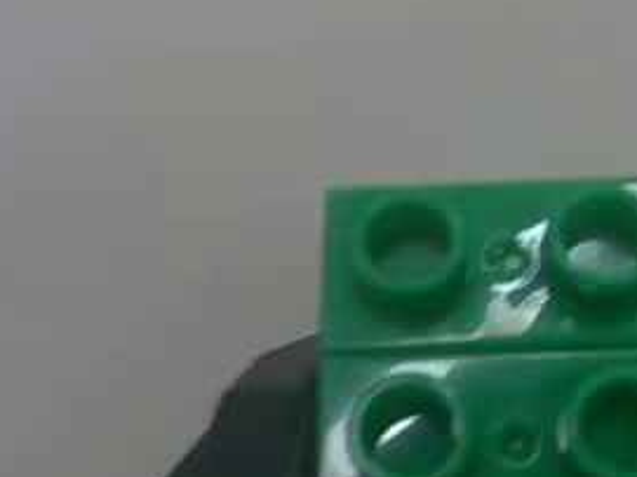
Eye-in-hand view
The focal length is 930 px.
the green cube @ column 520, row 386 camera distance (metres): 0.074
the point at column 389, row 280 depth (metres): 0.079
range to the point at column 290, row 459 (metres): 0.078
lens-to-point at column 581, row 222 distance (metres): 0.081
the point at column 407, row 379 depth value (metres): 0.074
